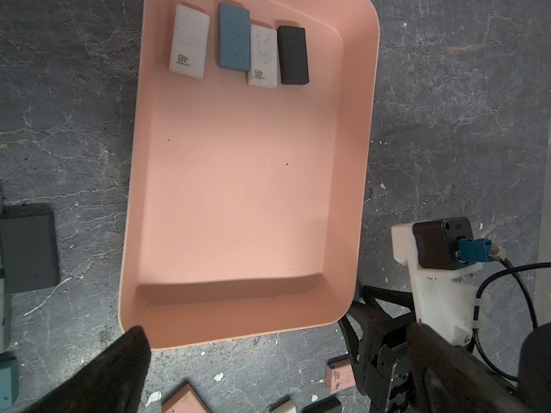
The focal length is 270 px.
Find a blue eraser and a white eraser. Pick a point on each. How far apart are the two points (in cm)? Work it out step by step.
Blue eraser: pixel (234, 27), depth ~ 21.0 cm
White eraser: pixel (191, 22), depth ~ 19.7 cm
Difference in the image plane ~ 2.9 cm
Depth difference = 21.0 - 19.7 = 1.3 cm
Straight-line distance = sqrt(difference in the image plane**2 + depth difference**2) = sqrt(2.9**2 + 1.3**2) = 3.2 cm
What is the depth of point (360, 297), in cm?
28.5
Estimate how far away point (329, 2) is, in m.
0.230
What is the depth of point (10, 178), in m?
0.168
